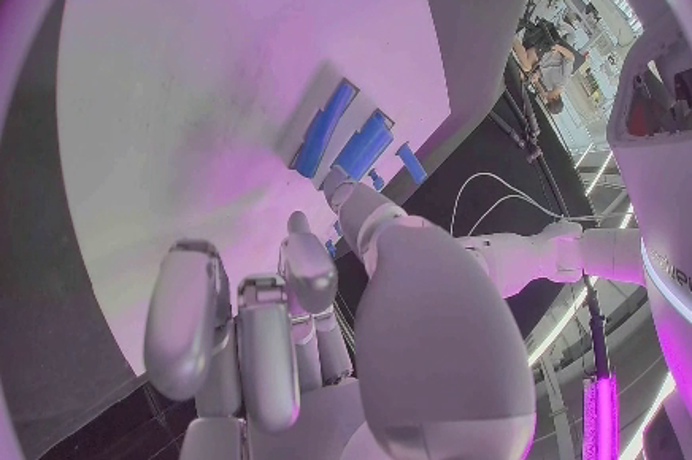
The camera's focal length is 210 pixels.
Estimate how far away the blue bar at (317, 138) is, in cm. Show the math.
Physical size ≈ 4.8 cm
Edges: (300, 172), (346, 82)
Size in the image = √((346 − 300)² + (172 − 82)²) = 101 px
Distance = focal length × physical size ÷ size in the image = 210 × 4.8 ÷ 101 = 10.0 cm
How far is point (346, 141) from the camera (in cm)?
13.8
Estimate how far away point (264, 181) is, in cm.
13.5
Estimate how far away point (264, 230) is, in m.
0.18
